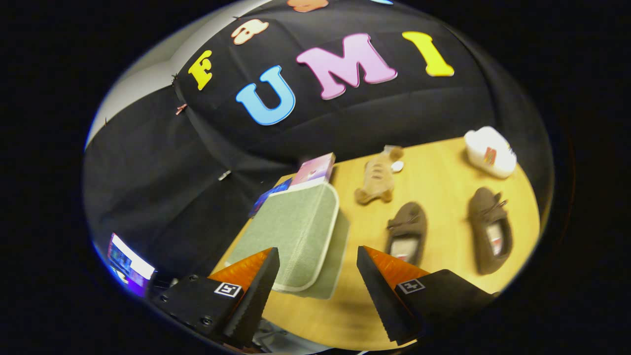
### What's the depth of pixel 297,125 in this frame?
Pixel 297,125 sits about 771 mm away.

### closer one? pixel 265,118 / pixel 368,125
Pixel 368,125 is closer to the camera.

### Pixel 243,161 further away than pixel 343,112?
yep

### In the actual world, pixel 358,116 is how far from pixel 343,112?
It's about 67 mm.

